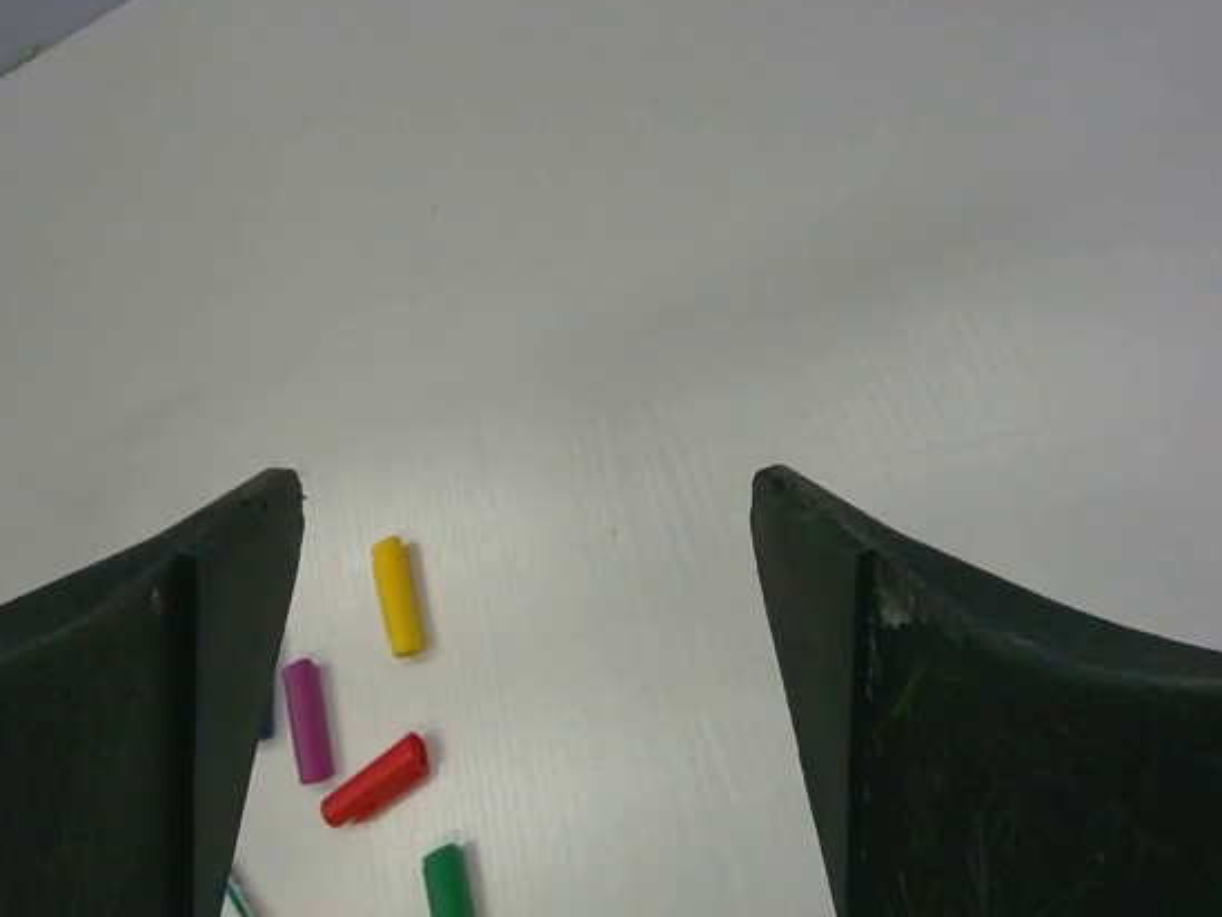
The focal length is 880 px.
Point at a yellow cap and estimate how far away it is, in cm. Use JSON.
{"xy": [390, 555], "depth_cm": 31.6}
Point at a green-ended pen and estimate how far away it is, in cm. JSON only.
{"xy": [444, 871], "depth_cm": 27.2}
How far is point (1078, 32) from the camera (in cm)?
28.5
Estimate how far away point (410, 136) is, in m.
0.392
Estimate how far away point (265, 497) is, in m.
0.129
